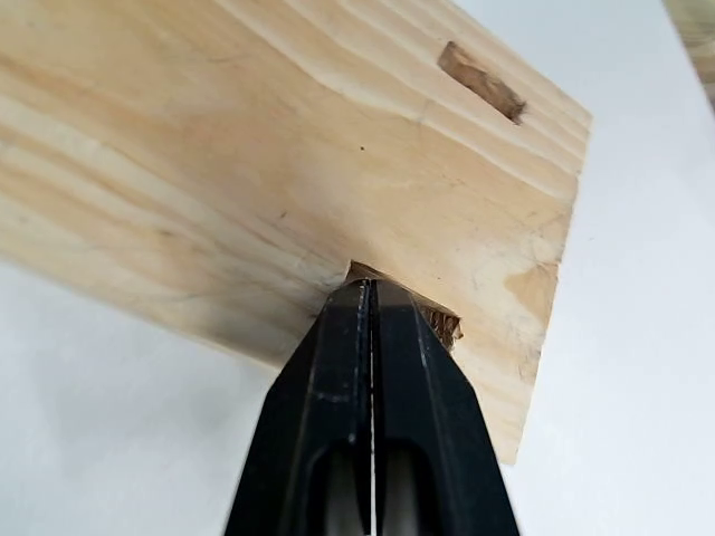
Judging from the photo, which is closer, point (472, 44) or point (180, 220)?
point (180, 220)

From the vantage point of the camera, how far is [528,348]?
0.379 feet

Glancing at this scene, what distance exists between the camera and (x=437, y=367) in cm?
6.4

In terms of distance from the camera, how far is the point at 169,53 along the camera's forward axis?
88 millimetres

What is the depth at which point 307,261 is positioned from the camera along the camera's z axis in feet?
0.31

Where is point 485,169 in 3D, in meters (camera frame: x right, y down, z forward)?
(0.043, -0.039, 0.123)

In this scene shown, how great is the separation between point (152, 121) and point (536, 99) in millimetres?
140

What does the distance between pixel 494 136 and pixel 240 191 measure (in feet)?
0.31

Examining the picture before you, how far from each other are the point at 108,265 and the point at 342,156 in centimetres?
6.7

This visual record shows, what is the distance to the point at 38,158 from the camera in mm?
75

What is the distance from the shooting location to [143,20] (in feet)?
0.29

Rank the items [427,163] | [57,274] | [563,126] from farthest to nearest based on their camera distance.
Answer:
[563,126] → [427,163] → [57,274]

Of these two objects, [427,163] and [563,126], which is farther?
[563,126]

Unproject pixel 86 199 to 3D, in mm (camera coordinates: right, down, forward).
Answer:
(-64, -18, 77)

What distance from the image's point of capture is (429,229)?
0.361 feet

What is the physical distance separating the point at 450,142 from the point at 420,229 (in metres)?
0.04

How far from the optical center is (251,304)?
0.09m

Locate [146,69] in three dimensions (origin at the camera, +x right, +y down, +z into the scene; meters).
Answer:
(-0.056, -0.052, 0.085)

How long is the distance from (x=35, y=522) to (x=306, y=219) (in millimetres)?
104

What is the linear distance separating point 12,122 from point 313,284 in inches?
3.03

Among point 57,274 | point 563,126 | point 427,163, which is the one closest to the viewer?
point 57,274

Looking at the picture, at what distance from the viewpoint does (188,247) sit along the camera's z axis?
0.08 metres
